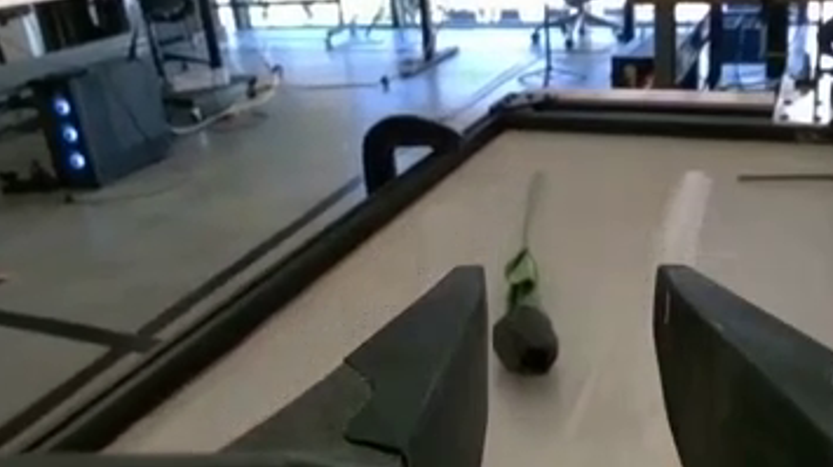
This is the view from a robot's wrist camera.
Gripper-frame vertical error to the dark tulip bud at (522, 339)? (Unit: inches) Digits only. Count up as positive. -6.4
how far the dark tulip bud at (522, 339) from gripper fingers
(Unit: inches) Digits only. 11.6
